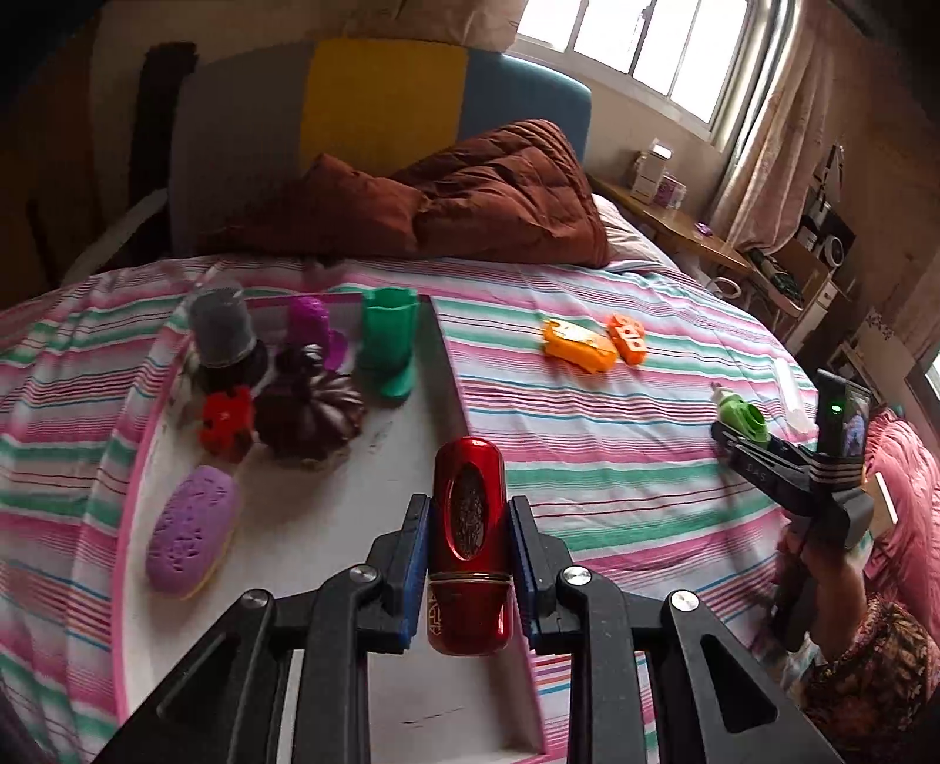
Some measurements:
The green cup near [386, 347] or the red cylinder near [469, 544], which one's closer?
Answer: It looks like the red cylinder is nearer.
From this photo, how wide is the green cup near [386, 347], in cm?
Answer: Approximately 3.5 centimeters.
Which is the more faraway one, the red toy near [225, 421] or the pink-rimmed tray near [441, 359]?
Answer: It would be the pink-rimmed tray.
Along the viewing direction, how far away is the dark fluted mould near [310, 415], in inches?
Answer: Approximately 6.8 inches.
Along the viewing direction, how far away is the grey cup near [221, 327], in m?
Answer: It's about 0.181 meters away.
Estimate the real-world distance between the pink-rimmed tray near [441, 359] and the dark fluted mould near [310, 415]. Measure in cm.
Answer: It's about 9.8 centimeters.
